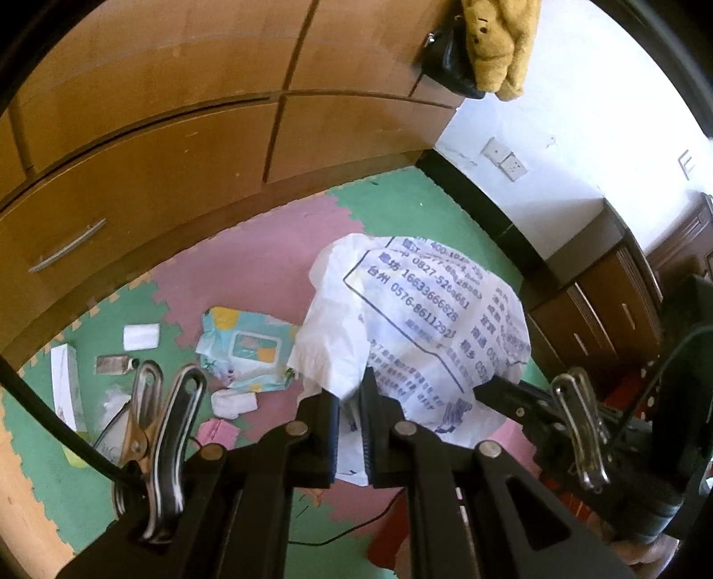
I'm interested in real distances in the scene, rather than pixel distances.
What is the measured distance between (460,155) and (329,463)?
45.69 inches

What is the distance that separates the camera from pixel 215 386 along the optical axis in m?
0.433

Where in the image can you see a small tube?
(112, 365)

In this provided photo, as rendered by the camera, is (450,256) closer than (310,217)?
Yes

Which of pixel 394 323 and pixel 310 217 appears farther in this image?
pixel 310 217

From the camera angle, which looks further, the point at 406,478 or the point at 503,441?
the point at 503,441

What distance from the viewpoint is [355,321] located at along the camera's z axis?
0.113 metres

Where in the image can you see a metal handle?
[67, 247]

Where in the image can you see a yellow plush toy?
(495, 40)

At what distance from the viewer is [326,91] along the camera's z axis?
39.3 centimetres

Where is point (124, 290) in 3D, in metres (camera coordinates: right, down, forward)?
(-0.463, -0.028, 0.438)

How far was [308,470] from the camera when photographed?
6.6 cm

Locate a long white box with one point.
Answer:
[65, 382]

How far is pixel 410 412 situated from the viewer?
0.125m

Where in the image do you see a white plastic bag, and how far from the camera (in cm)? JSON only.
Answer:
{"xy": [419, 329], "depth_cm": 12.2}

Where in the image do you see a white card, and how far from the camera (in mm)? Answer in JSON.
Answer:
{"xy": [139, 336], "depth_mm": 399}

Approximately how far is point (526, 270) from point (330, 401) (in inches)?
45.99

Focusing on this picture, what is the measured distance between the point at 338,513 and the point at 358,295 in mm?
473

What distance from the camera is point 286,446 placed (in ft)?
0.232

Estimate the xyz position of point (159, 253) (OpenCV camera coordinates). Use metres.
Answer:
(-0.387, -0.106, 0.469)

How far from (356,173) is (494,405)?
32.85 inches

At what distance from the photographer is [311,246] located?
25.61 inches

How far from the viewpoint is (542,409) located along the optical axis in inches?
4.00
